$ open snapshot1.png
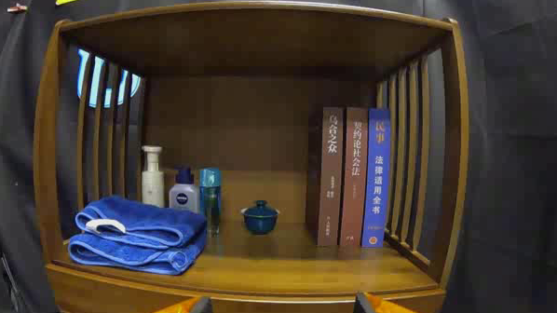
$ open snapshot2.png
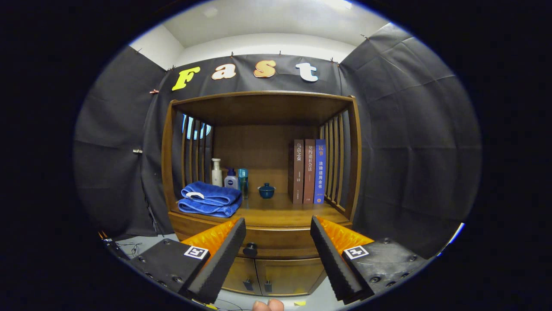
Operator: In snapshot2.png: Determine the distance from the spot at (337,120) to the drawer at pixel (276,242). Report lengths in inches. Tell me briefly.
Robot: My estimate is 19.4 inches.
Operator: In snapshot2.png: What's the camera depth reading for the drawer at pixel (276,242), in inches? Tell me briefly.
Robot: Maybe 11.4 inches.
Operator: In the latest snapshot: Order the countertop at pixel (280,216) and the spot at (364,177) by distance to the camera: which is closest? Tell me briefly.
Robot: The countertop at pixel (280,216) is closest.
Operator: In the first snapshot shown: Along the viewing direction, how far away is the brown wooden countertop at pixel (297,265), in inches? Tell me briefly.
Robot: I'd estimate 15.8 inches.
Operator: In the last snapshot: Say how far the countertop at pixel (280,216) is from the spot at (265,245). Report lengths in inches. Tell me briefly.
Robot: Straight line: 4.3 inches.
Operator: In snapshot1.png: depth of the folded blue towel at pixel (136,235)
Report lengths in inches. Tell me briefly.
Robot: The camera is 14.4 inches from the folded blue towel at pixel (136,235).
